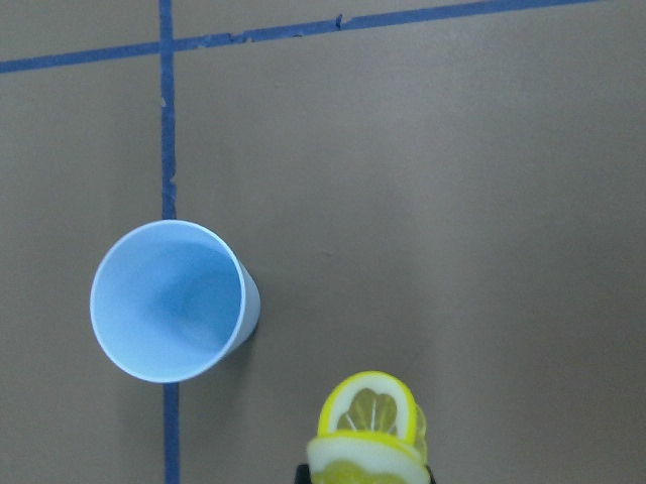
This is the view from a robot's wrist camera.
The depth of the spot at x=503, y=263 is 0.30 m.
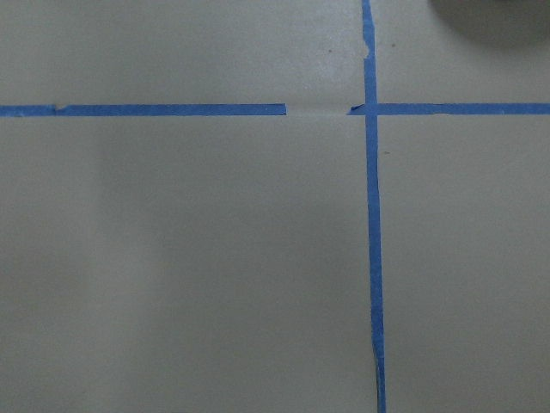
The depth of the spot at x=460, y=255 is 0.32 m.
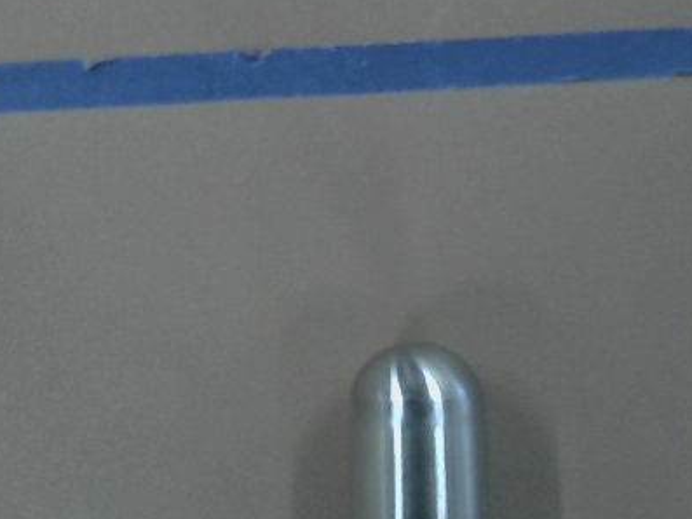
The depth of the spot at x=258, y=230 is 0.16 m.
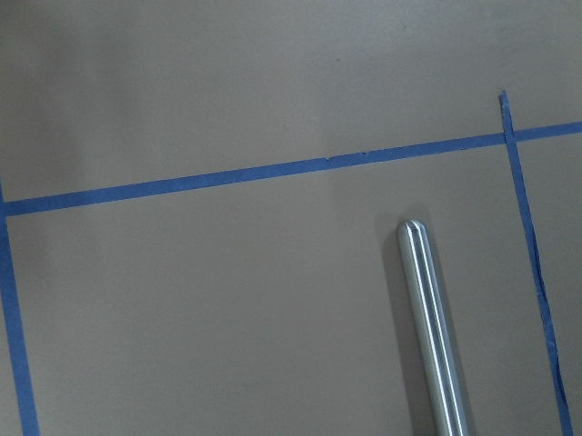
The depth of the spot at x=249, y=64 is 0.33 m.
